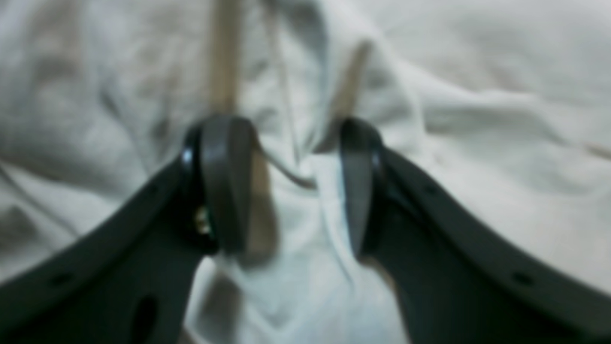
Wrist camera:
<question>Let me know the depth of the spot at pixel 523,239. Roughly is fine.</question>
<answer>5 in</answer>
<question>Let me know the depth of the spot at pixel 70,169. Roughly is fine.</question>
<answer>5 in</answer>
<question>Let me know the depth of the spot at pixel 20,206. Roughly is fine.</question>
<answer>5 in</answer>
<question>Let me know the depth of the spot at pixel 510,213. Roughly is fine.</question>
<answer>5 in</answer>
